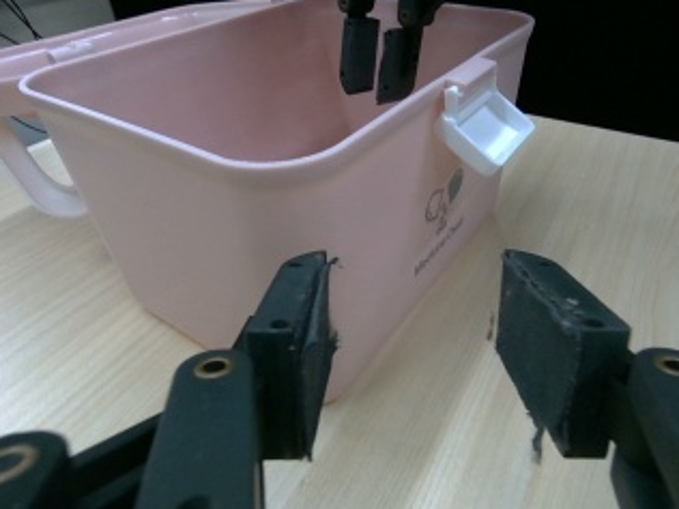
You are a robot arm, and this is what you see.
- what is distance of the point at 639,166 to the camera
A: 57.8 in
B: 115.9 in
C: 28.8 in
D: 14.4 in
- D
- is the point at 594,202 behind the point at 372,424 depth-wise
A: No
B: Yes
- B
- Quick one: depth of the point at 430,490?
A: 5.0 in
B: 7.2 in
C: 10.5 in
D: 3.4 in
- B
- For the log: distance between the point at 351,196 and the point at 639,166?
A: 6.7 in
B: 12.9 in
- B
